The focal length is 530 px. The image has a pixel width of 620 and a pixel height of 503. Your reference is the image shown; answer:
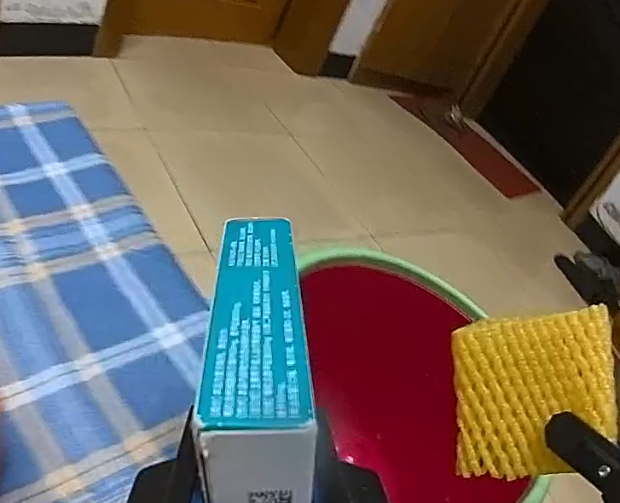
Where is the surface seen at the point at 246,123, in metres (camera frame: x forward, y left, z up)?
(1.664, 0.200, 0.419)

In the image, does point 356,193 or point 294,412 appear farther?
point 356,193

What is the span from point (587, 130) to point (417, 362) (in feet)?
7.58

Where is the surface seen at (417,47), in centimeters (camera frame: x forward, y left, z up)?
(235.8, -52.7, 98.4)

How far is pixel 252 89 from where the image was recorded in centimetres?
187.5

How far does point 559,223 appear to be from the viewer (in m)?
2.21

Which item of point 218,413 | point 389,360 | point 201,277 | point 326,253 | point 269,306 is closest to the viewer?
point 218,413

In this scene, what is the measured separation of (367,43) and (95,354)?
7.362 ft

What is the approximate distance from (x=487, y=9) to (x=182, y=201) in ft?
6.39

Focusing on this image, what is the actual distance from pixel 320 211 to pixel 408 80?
1.37 metres

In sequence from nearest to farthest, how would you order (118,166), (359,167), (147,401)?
(147,401) < (118,166) < (359,167)

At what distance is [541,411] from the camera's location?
21.8 cm

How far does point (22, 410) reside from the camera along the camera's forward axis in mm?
198

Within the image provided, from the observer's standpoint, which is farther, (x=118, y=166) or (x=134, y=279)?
(x=118, y=166)

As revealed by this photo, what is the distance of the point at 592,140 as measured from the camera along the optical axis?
7.388 ft

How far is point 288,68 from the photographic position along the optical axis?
7.186 ft

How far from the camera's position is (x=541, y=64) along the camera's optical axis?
95.37 inches

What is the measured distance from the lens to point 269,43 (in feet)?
7.54

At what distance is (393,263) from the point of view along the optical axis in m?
0.43

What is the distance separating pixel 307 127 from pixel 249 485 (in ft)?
5.88

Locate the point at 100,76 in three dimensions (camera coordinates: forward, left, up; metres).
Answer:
(1.545, 0.670, 0.583)

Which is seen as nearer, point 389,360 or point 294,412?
point 294,412

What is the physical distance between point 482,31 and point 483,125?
21.19 inches
